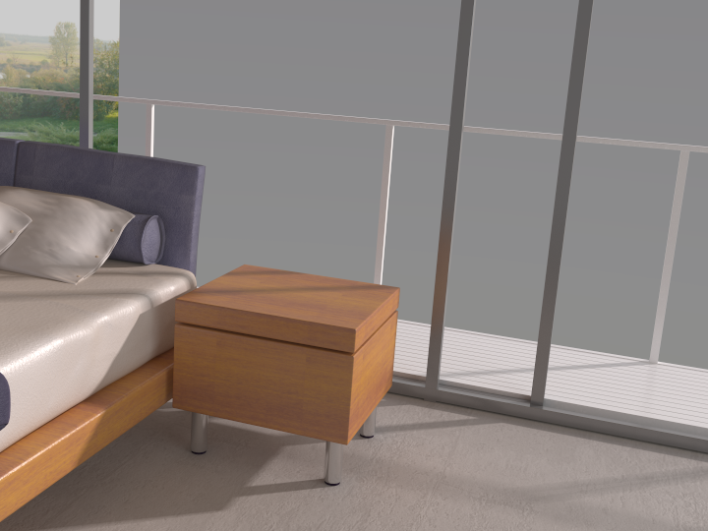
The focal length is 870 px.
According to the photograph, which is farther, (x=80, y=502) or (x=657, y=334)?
(x=657, y=334)

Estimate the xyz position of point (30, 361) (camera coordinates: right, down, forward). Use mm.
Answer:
(-872, 259, 2316)

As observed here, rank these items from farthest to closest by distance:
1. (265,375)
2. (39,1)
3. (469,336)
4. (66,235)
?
(39,1), (469,336), (66,235), (265,375)

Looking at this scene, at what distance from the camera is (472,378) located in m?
3.76

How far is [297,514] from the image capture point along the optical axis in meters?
2.70

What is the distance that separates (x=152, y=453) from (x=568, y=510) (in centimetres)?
140

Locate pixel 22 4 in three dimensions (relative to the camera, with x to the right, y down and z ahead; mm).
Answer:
(-8375, -6589, 21365)

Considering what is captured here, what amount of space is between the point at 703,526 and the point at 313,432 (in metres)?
1.27

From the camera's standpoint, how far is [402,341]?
4.16 m

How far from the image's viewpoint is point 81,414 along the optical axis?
2.54m

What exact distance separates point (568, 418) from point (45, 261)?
208 centimetres

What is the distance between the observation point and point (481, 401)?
3.60 m

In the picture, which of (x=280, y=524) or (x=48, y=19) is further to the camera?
(x=48, y=19)

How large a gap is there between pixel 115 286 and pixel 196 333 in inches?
13.1

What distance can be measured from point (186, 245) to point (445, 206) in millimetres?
1031

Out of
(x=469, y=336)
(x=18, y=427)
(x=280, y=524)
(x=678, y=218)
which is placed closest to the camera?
(x=18, y=427)

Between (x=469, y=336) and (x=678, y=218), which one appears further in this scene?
(x=469, y=336)

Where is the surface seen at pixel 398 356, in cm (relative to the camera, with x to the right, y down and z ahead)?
(20, 41, 395)

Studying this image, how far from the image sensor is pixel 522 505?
288 cm

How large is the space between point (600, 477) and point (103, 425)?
5.62 feet

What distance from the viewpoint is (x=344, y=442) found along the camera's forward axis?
9.15 feet

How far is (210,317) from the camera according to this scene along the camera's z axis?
112 inches

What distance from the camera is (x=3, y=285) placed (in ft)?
9.34
